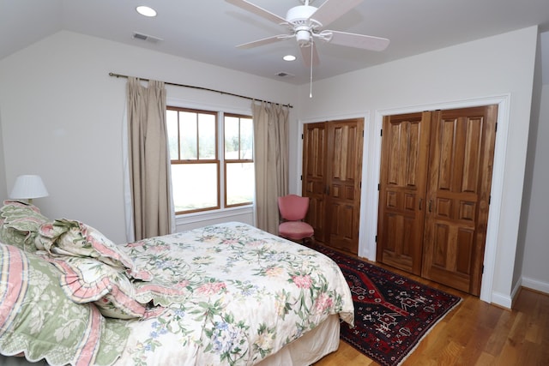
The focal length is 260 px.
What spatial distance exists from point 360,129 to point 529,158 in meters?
1.84

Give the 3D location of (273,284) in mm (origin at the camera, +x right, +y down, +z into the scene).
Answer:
(-8, 625, 1620)

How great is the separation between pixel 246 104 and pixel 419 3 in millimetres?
2502

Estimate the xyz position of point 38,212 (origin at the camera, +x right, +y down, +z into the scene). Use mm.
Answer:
(-1819, 224, 2018)

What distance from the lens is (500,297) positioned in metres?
2.70

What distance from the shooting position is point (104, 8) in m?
2.23

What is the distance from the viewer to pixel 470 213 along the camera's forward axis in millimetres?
2857

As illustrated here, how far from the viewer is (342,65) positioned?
11.7 ft

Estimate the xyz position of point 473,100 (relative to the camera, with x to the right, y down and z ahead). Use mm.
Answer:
(2114, -873, 2779)

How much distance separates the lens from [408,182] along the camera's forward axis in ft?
11.0

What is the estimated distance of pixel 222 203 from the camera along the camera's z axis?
156 inches

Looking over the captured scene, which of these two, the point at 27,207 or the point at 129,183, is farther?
the point at 129,183

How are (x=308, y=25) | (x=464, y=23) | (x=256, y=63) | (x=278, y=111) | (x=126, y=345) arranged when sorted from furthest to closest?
(x=278, y=111) > (x=256, y=63) > (x=464, y=23) > (x=308, y=25) > (x=126, y=345)

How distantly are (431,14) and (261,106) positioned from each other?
246 centimetres

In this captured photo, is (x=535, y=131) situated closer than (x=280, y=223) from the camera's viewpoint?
Yes

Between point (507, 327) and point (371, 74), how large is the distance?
317 cm

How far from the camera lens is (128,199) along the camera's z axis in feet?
10.1

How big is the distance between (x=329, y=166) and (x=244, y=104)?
1.65 m

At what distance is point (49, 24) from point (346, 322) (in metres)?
3.66

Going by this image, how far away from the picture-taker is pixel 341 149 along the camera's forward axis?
13.3ft

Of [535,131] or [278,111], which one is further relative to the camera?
[278,111]

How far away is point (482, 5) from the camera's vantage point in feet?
6.87

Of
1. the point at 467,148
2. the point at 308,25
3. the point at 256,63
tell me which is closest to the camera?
the point at 308,25
